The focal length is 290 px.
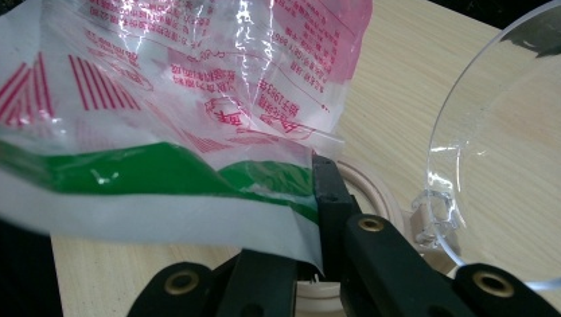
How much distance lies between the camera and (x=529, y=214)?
0.756ft

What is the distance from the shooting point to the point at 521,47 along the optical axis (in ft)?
0.317

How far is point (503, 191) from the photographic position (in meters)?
0.245

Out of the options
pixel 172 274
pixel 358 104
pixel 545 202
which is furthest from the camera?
pixel 358 104

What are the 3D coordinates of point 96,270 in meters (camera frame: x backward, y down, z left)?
(-0.205, 0.079, 0.130)

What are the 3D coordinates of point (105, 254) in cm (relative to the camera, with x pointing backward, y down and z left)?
(-21.3, 7.0, 12.8)

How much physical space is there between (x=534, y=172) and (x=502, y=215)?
0.066m

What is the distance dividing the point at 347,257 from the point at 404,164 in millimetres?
215

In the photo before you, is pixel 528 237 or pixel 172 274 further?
pixel 528 237

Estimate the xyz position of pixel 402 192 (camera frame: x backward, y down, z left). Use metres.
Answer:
(-0.245, 0.029, -0.103)

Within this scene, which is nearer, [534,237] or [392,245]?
[392,245]

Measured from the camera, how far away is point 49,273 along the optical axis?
0.306 m

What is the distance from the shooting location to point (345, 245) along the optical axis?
0.075 m

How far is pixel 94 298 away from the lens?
193 mm

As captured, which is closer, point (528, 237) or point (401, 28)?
point (528, 237)

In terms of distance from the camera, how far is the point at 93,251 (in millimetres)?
214

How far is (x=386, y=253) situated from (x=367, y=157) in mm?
215

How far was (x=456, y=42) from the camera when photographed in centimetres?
40.6

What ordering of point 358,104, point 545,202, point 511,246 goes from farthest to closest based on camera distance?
point 358,104 > point 545,202 > point 511,246

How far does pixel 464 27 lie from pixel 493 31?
38mm

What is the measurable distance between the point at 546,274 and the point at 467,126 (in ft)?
0.544

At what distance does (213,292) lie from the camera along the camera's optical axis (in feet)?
0.191

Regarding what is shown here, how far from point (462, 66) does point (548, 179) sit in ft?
0.578
